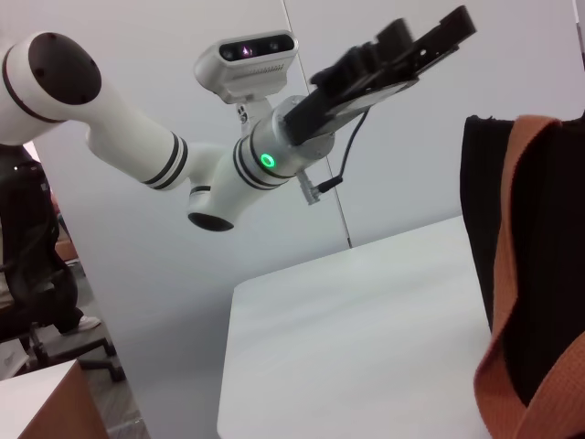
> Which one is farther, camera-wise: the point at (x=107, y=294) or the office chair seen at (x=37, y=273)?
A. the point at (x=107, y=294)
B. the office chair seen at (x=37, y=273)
B. the office chair seen at (x=37, y=273)
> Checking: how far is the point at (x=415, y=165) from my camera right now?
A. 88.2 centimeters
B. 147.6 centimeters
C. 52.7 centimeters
A. 88.2 centimeters
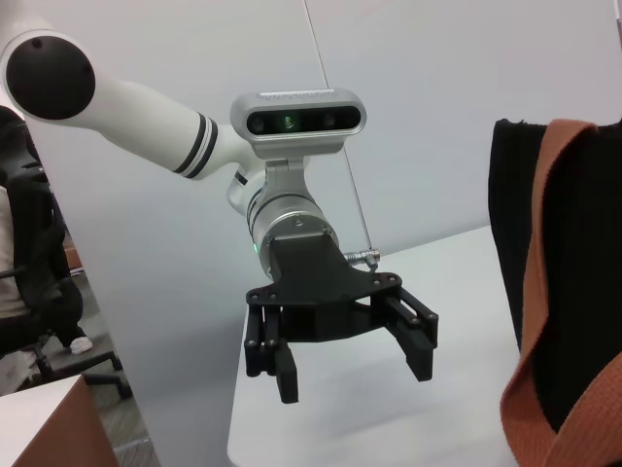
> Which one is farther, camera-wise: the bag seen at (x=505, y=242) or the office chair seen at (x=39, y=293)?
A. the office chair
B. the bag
A. the office chair
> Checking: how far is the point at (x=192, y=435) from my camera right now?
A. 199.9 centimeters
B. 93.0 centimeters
B. 93.0 centimeters
